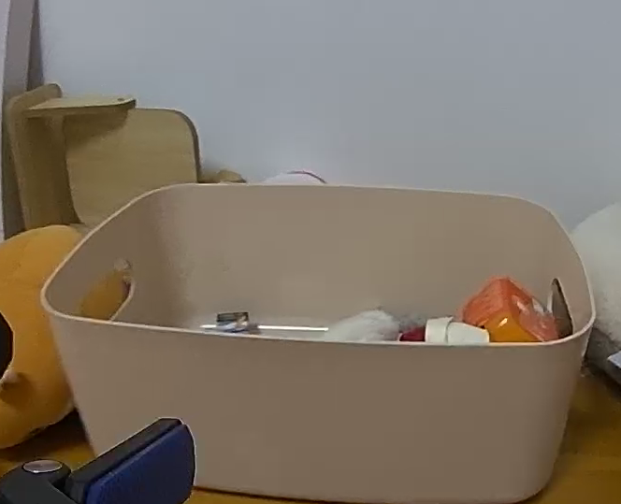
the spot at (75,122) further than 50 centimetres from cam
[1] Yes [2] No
1
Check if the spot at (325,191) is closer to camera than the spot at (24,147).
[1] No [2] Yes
2
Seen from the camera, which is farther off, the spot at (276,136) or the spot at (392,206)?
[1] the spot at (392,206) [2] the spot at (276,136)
2
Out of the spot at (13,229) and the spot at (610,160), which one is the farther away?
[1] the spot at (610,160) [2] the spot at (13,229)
2
